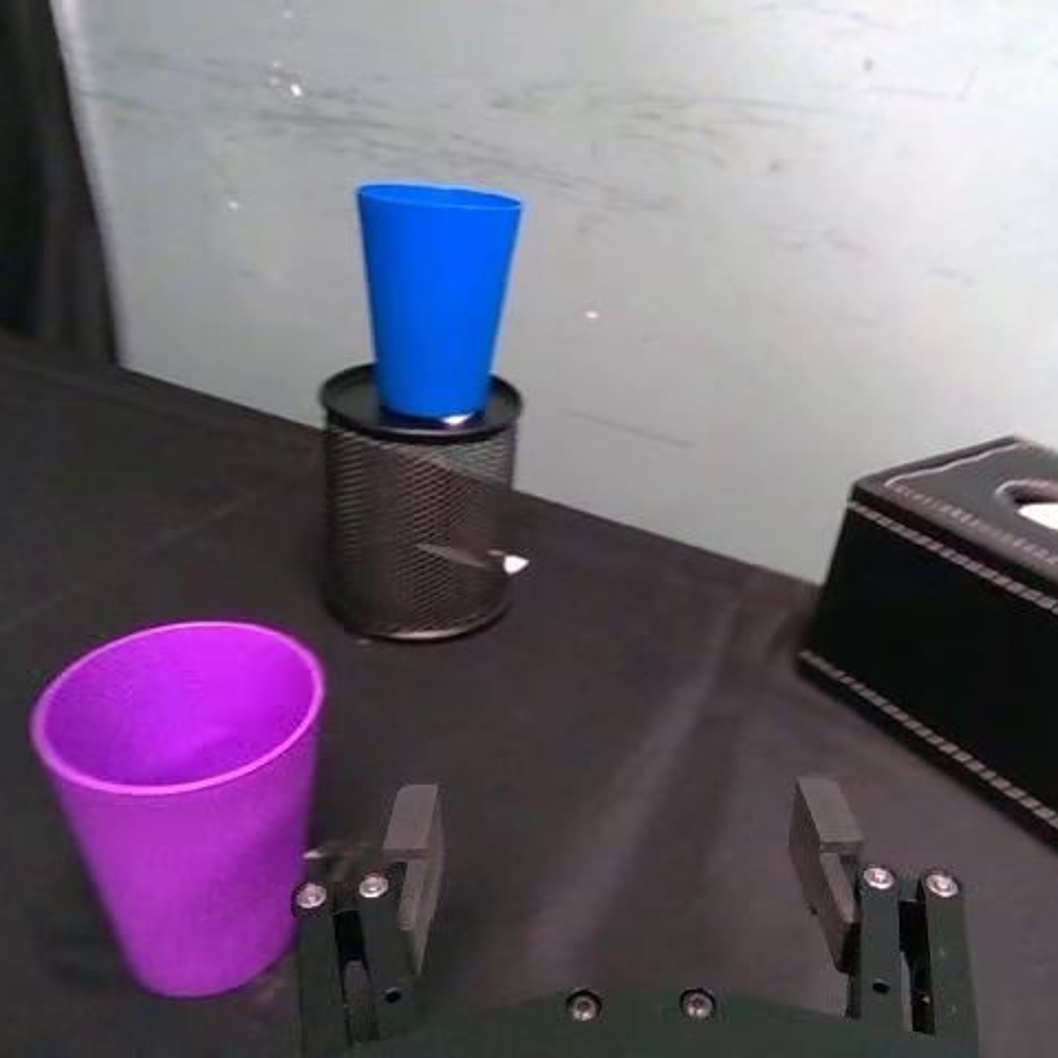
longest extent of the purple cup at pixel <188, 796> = 3.7 inches
